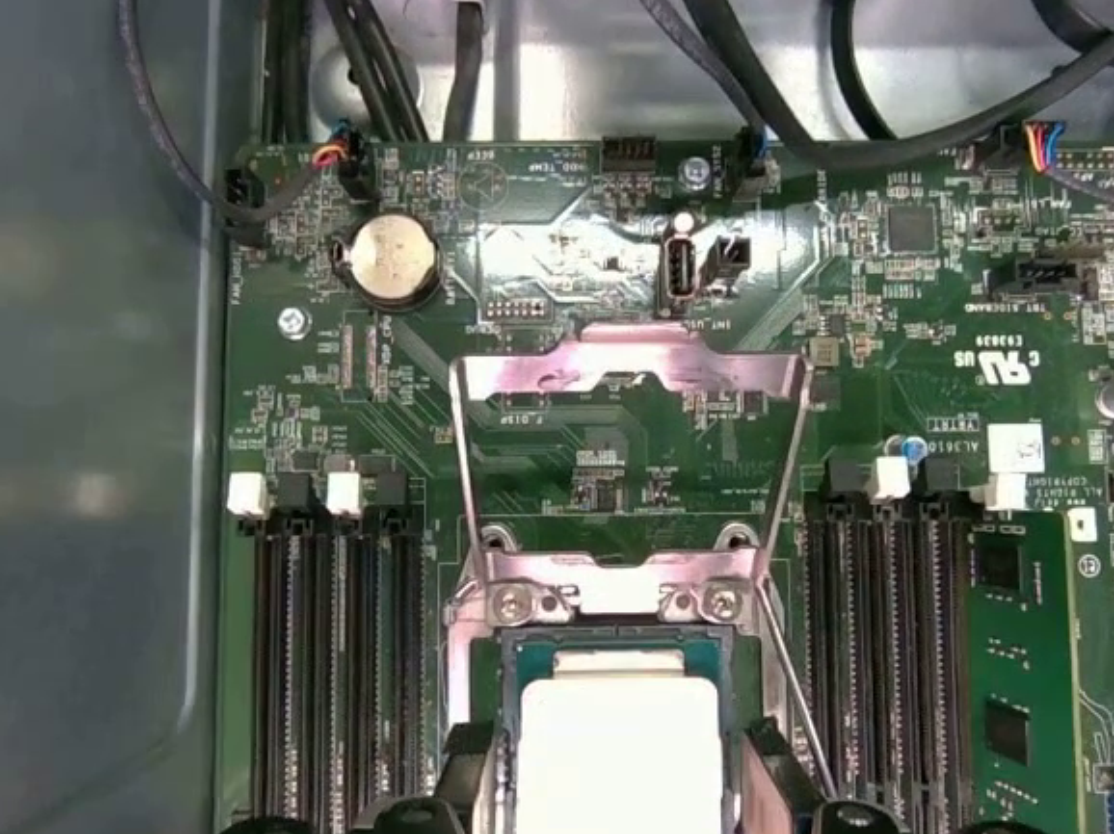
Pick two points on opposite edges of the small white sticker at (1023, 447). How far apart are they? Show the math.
Real size ≈ 1.3 cm
Endpoints: (989, 447), (1043, 447)
Size in the image = 1043 - 989 = 54 px
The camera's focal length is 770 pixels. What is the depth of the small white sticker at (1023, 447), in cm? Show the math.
Depth = focal length × real size / size in the image = 770 × 1.3 / 54 = 18.5 cm
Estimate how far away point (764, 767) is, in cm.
12.6
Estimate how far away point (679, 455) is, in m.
0.177
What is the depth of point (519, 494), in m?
0.176
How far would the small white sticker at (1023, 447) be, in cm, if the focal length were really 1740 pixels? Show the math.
Depth = focal length × real size / size in the image = 1740 × 1.3 / 54 = 41.9 cm
